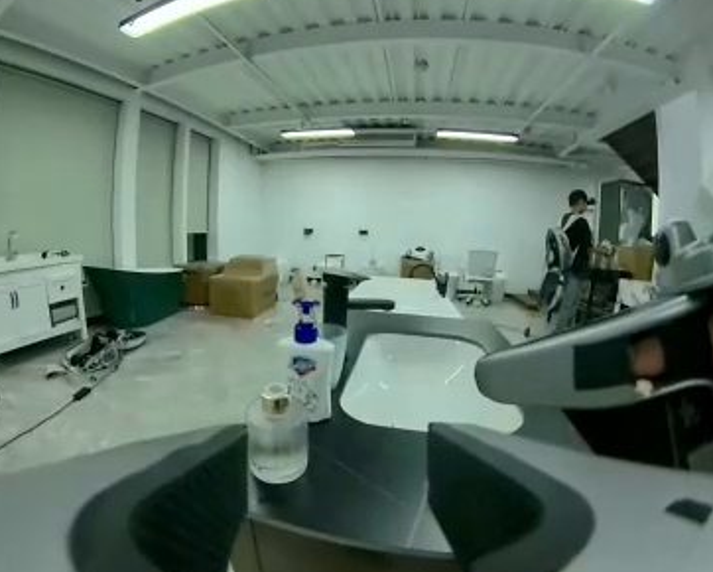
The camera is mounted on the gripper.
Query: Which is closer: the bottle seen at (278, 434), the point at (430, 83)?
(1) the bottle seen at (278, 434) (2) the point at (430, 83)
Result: 1
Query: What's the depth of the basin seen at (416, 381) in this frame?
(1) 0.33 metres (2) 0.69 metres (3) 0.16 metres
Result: 2
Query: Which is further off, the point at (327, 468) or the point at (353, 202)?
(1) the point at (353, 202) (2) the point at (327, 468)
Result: 1
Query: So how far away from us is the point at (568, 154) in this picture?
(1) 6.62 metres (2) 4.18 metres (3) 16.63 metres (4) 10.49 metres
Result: 2
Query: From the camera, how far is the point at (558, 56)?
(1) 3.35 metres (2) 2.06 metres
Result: 2
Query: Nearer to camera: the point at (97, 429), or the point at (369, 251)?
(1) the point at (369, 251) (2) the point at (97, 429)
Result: 2
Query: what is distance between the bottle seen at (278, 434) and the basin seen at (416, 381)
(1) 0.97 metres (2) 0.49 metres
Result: 2
